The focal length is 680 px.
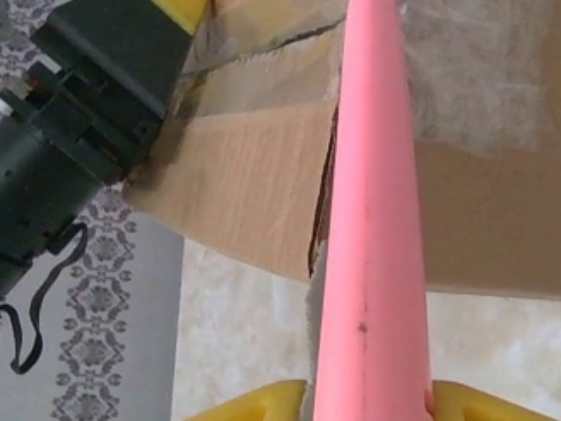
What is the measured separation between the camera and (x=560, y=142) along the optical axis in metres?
0.19

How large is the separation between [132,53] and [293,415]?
0.23m

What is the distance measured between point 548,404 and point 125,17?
0.817 feet

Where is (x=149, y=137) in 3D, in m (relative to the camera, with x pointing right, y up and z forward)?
(-0.056, 0.032, 0.299)

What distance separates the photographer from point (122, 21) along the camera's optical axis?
0.944ft

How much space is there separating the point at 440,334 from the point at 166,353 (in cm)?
53.6

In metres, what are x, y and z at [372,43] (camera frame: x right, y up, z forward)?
(0.016, 0.029, 0.114)

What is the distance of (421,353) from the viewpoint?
81mm

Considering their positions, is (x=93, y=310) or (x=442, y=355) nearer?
(x=442, y=355)

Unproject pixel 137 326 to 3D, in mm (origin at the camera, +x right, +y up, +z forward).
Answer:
(-167, -136, 835)

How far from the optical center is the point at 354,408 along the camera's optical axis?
0.07 metres

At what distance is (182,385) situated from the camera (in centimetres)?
72.9

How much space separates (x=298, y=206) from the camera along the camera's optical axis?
0.573 feet

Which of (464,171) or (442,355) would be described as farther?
(442,355)

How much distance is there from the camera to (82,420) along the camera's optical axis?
0.79 m

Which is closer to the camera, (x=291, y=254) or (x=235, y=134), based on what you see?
(x=291, y=254)

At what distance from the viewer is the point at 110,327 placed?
0.82 metres

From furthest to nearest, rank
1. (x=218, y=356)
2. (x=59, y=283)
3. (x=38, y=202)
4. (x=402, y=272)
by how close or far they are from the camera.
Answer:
(x=59, y=283) > (x=218, y=356) > (x=38, y=202) > (x=402, y=272)

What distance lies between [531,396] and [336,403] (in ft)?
0.85

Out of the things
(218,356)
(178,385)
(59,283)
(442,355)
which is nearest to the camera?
(442,355)

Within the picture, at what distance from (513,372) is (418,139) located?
18.4 centimetres

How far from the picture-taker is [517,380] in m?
0.31

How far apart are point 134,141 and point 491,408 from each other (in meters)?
0.24
